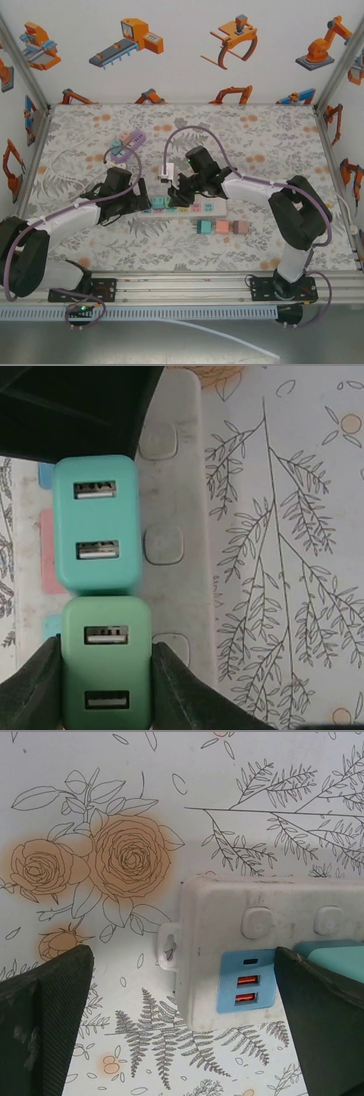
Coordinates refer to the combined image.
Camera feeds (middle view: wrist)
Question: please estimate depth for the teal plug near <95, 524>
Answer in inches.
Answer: 5.3in

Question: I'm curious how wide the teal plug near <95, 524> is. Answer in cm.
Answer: 2.5cm

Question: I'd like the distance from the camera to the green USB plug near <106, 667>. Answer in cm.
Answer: 12.7cm

